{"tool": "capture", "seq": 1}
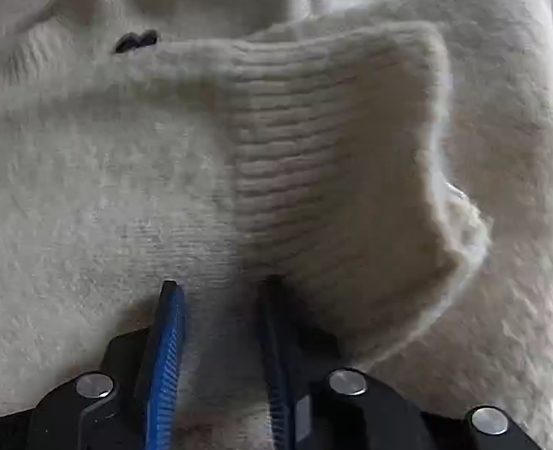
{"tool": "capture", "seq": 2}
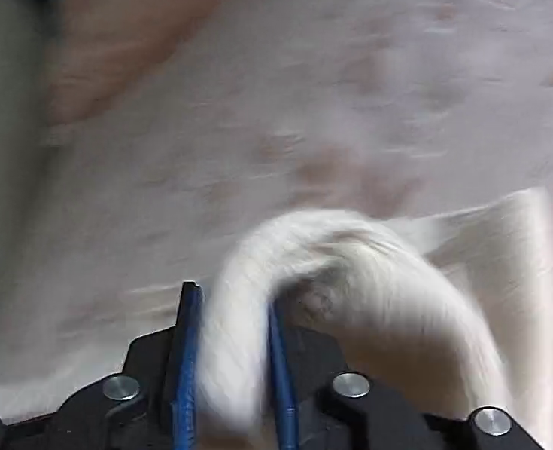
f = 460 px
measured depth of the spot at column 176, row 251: 18.9 inches
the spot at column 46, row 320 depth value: 25.0 inches
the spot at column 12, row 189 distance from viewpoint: 61.0 inches
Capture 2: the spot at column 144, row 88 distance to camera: 34.7 inches
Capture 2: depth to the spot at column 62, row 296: 24.9 inches
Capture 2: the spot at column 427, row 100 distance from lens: 13.2 inches
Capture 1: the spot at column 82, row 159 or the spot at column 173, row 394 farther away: The spot at column 82, row 159
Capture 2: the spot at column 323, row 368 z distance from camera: 3.7 inches
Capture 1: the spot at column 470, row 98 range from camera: 4.4 inches
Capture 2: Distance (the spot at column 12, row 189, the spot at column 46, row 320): 45.4 inches
